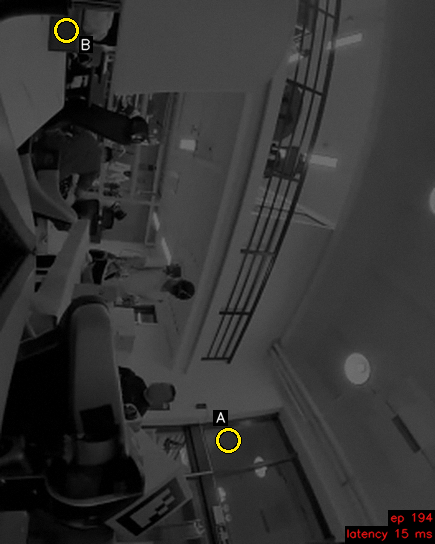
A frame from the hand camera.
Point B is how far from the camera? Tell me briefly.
1.2 ft.
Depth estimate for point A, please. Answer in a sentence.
The depth is 14.4 ft.
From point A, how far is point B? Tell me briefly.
~18.2 ft
